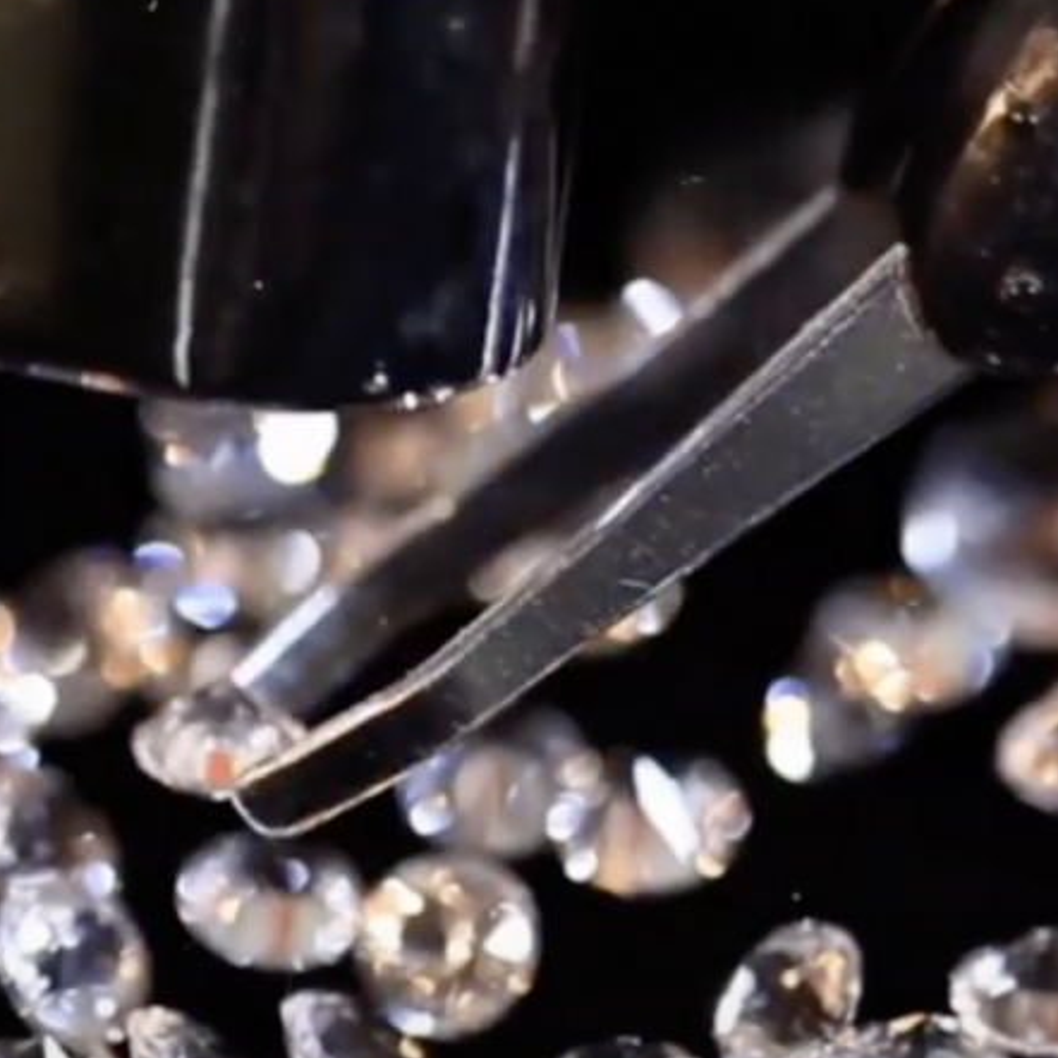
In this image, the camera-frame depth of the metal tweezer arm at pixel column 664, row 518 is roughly 11.2 centimetres.
